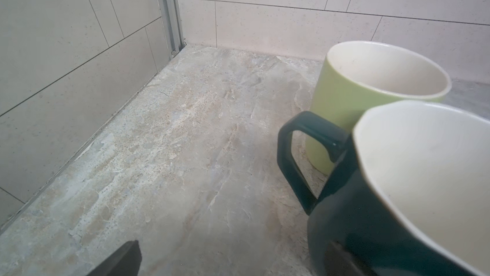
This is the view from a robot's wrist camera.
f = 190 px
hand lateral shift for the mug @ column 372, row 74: Right 12.7cm
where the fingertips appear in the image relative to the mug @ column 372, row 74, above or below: Below
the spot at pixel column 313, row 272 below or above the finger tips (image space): Below
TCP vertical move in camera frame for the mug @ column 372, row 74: Up
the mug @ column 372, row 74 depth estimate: 17.8cm
